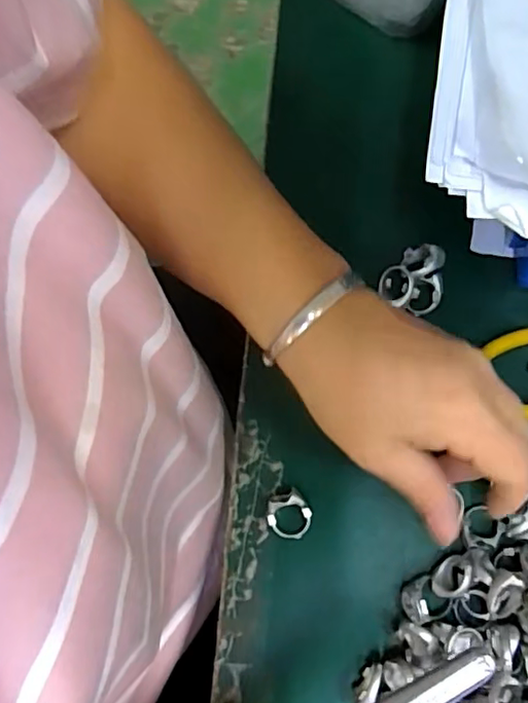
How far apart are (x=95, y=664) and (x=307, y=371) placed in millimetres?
133

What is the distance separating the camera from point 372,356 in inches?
9.13

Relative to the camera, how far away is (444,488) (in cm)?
25.0

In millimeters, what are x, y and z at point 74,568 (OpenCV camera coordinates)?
(-58, 72, 200)

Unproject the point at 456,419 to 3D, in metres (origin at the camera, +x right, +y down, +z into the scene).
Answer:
(0.076, 0.028, 0.224)

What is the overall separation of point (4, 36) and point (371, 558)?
251 millimetres

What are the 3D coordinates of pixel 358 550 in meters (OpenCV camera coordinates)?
(0.050, 0.102, 0.292)

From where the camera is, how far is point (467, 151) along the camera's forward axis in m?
0.227

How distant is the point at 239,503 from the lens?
0.311m

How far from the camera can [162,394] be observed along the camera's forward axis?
0.249 meters

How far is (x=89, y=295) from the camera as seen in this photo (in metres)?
0.210

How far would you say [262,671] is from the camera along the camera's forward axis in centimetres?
28.9

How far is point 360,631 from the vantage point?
0.283 m

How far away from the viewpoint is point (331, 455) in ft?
1.010
